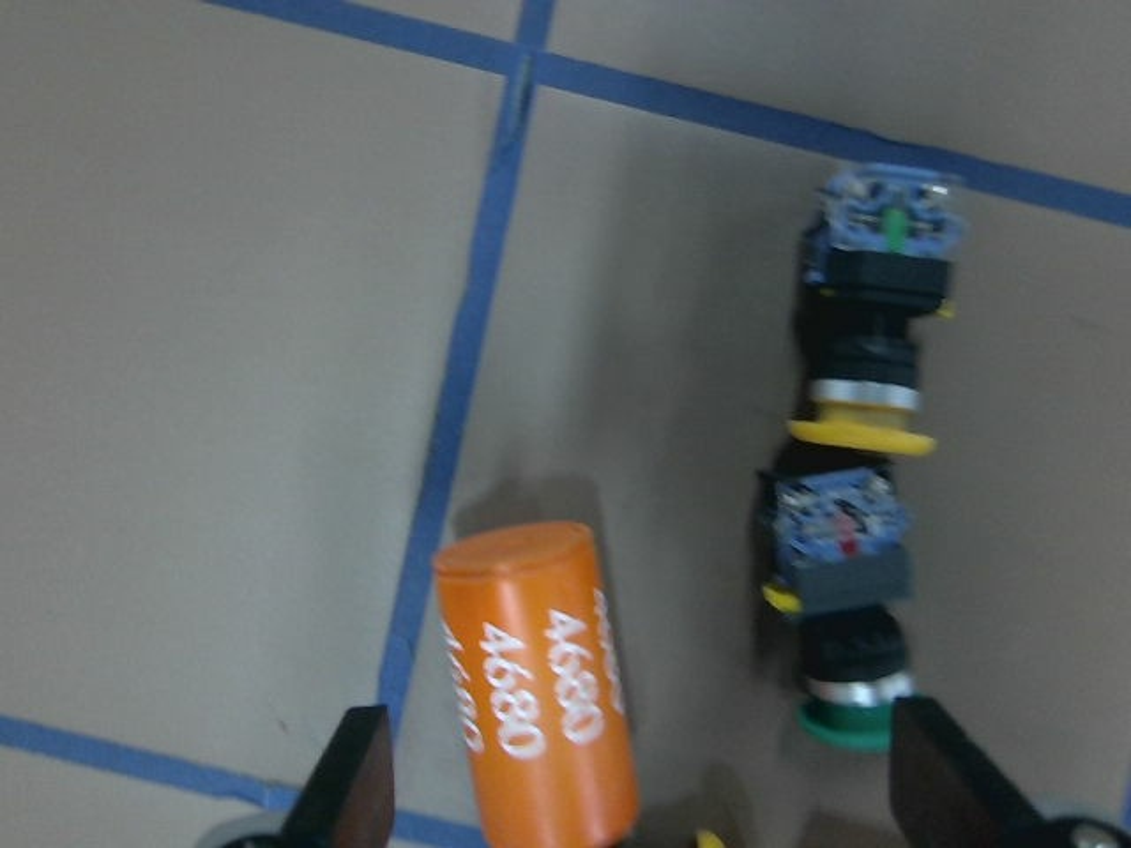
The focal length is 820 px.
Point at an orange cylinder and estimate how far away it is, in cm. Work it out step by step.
Location: (523, 608)
Edge pixels: (458, 704), (619, 676)
Apparent size = √((619 - 458)² + (704 - 676)²) = 163 px
Real size ≈ 4.5 cm
Depth = focal length · real size / apparent size = 820 · 4.5 / 163 = 22.6 cm
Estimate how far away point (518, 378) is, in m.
0.254
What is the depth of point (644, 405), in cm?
25.5
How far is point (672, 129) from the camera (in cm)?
24.9
